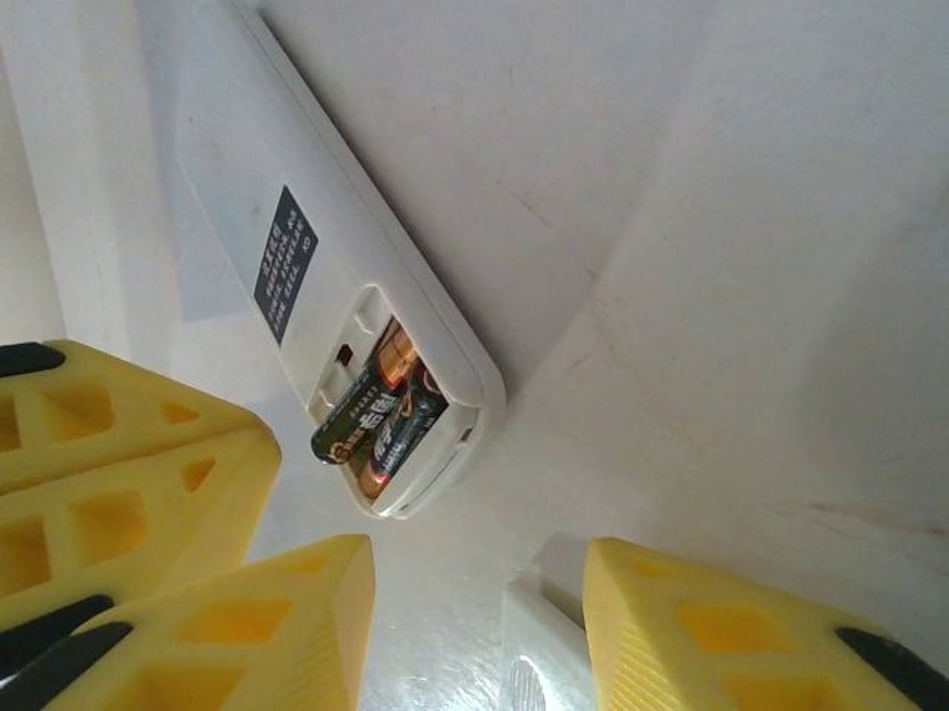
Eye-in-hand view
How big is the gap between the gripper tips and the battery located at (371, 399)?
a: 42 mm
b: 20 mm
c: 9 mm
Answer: a
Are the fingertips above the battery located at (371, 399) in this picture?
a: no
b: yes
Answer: a
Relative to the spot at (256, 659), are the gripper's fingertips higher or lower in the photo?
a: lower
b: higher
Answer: b
